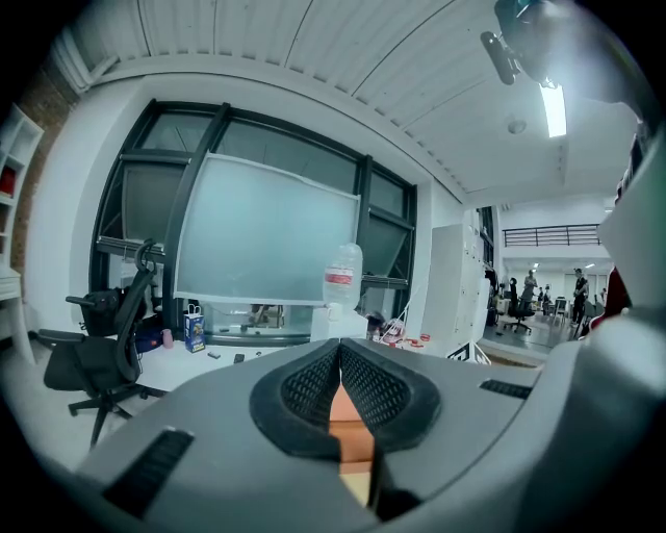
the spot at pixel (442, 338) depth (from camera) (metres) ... 1.5
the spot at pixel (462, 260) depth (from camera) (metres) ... 1.4
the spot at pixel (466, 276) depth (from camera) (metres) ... 1.5
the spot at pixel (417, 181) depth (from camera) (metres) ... 2.0
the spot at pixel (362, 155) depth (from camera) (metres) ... 1.7
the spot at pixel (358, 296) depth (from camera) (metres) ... 1.0
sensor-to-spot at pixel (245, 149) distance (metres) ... 1.2
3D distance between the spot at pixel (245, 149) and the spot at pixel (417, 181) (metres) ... 2.2
